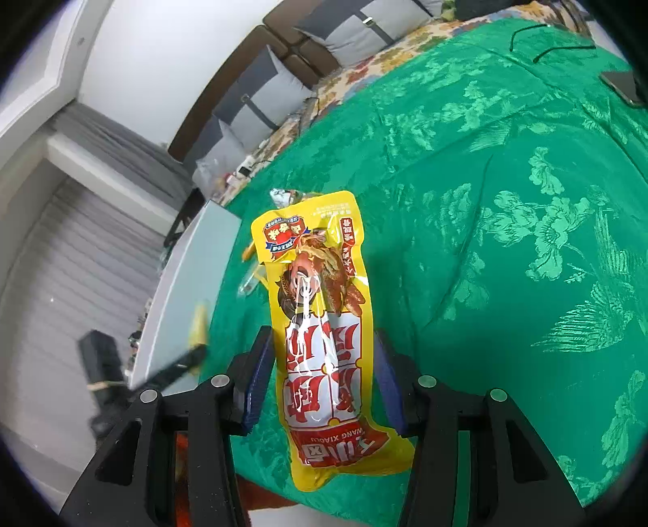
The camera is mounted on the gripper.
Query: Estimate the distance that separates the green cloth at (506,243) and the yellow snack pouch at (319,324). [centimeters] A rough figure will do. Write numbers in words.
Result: fourteen centimetres
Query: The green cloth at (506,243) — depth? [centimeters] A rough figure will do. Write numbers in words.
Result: fourteen centimetres
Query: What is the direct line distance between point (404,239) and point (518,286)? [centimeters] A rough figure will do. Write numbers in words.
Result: eleven centimetres
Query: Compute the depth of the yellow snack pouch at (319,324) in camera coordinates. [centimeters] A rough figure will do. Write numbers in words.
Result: ten centimetres
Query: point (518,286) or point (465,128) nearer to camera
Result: point (518,286)
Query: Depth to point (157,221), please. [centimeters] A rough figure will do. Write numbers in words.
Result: one hundred seventy-nine centimetres
